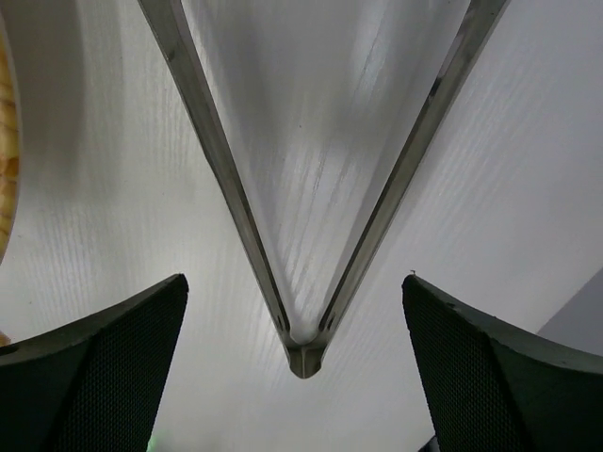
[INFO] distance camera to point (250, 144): 156 millimetres.
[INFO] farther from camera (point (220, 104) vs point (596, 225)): Point (596, 225).
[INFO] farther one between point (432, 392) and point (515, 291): Point (515, 291).
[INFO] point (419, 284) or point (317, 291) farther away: Point (317, 291).
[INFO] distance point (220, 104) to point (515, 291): 186 millimetres.
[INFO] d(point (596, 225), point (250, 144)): 172 millimetres.
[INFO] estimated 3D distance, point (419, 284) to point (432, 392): 36 millimetres.
